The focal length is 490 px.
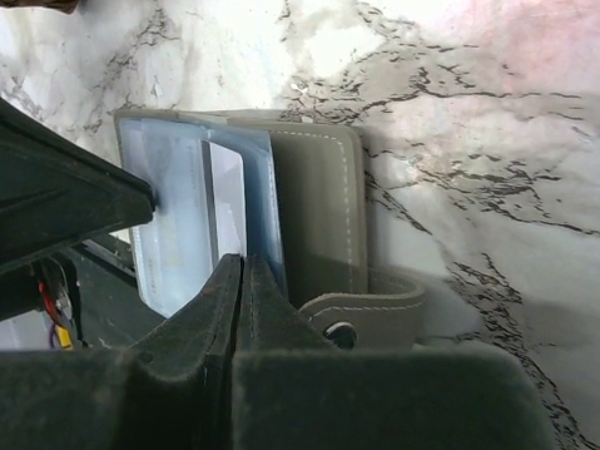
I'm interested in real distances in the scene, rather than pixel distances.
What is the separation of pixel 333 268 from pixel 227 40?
0.087 m

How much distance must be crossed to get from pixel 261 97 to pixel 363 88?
0.043 m

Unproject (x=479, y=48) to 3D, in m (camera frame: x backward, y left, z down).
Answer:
(-0.105, -0.038, -0.038)

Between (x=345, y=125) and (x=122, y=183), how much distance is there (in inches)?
4.36

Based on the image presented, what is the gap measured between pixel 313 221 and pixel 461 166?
4.3 cm

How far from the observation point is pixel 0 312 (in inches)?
16.43

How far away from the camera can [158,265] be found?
226 millimetres

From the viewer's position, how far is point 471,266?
0.122 m

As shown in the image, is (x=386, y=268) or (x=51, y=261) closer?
(x=386, y=268)

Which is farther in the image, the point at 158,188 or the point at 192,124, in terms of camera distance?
the point at 158,188

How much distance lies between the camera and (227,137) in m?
0.147

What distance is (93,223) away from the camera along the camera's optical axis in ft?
0.661

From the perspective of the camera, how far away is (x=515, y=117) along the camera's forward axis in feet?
0.340

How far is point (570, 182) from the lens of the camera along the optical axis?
10.0 cm

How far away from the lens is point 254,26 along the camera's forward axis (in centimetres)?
15.3

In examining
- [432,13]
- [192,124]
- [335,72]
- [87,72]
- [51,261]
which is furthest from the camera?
[51,261]

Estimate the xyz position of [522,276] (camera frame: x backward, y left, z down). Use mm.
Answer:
(-113, -49, 11)

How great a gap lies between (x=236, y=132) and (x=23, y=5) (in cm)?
16.2

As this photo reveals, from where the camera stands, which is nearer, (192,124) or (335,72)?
(335,72)

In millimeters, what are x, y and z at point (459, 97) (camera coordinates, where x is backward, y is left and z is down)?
(-111, -36, -29)

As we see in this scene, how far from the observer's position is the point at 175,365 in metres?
0.070

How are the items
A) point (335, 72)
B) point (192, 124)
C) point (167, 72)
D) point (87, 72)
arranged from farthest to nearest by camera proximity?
1. point (87, 72)
2. point (167, 72)
3. point (192, 124)
4. point (335, 72)
